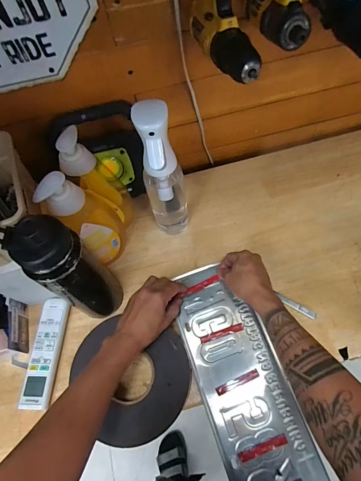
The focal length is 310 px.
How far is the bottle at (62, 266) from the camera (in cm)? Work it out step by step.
Opposite edges: (7, 227), (117, 310)
Real size across the line of sight ≈ 20.3 cm
Size in pixels = sqrt((117 - 7)^2 + (310 - 227)^2) = 138 px
Depth = focal length * real size / size in pixels = 310 * 20.3 / 138 = 45.6 cm
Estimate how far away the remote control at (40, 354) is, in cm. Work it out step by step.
Opposite edges: (57, 298), (32, 410)
Real size across the line of sight ≈ 19.8 cm
Size in pixels = sqrt((57 - 32)^2 + (410 - 298)^2) = 115 px
Depth = focal length * real size / size in pixels = 310 * 19.8 / 115 = 53.4 cm
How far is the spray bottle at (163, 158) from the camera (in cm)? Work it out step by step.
Opposite edges: (147, 99), (174, 234)
Real size across the line of sight ≈ 23.0 cm
Size in pixels = sqrt((174 - 147)^2 + (234 - 99)^2) = 138 px
Depth = focal length * real size / size in pixels = 310 * 23.0 / 138 = 51.7 cm
